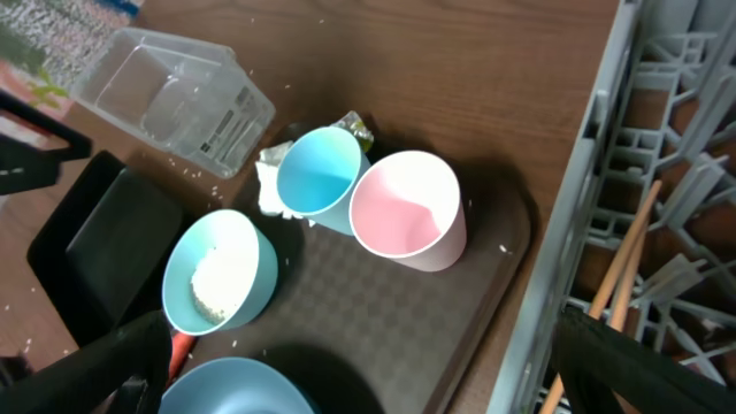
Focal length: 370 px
Query: does the gripper need to shift left to line up with the small light-blue cup at column 223, row 230
A) No
B) Yes
Result: B
Query: Determine if the end effector, advanced 10 cm along its pointing direction, would still be short of the small light-blue cup at column 223, row 230.
A) No
B) Yes
Result: B
